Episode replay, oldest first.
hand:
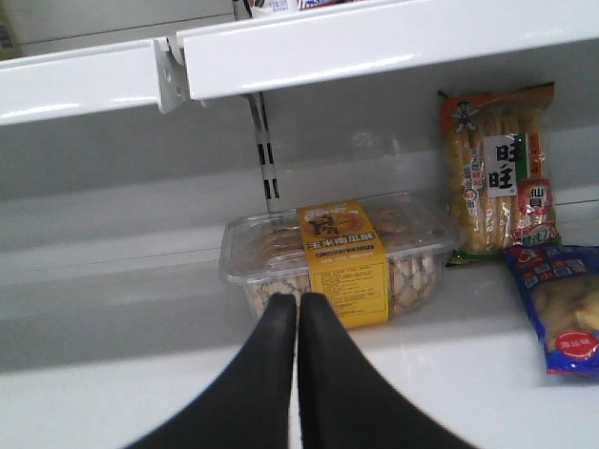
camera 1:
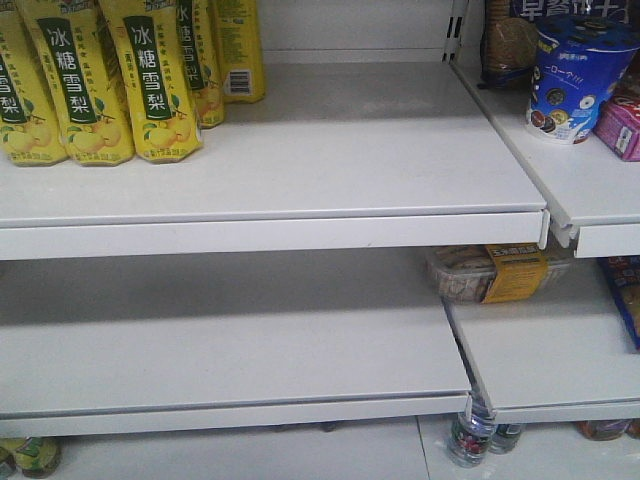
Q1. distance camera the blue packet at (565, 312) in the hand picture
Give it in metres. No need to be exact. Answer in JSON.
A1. {"value_m": 0.41}

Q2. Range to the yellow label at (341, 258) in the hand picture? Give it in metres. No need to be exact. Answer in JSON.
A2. {"value_m": 0.43}

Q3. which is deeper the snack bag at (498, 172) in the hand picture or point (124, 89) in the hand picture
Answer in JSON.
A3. {"value": "snack bag at (498, 172) in the hand picture"}

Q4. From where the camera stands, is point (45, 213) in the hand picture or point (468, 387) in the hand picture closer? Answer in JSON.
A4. {"value": "point (468, 387) in the hand picture"}

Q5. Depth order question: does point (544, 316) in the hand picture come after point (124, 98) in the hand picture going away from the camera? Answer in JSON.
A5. {"value": true}

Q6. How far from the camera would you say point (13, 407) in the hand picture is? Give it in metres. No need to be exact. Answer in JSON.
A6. {"value_m": 0.45}

